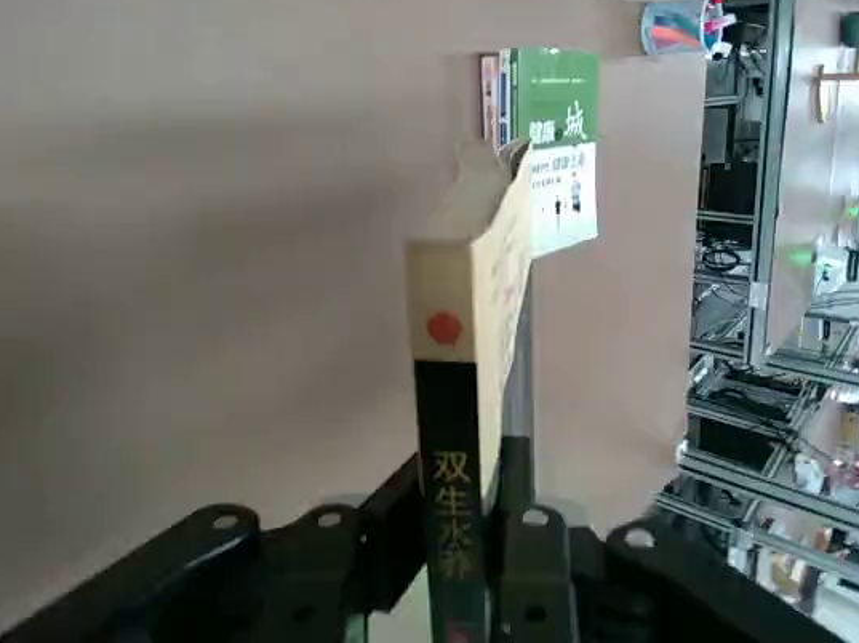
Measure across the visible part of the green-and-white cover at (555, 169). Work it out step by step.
Real span ≈ 23.7 cm
Edges: (555, 48), (555, 250)
Span in pixels = 250 − 48 = 202 px
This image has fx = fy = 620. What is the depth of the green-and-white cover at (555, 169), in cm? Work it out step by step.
Distance = focal length × real span / span in pixels = 620 × 23.7 / 202 = 72.7 cm
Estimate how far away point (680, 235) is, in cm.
121.6
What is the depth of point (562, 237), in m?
0.780
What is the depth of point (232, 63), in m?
0.459
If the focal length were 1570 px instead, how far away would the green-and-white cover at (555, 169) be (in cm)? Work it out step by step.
Distance = focal length × real span / span in pixels = 1570 × 23.7 / 202 = 184.2 cm
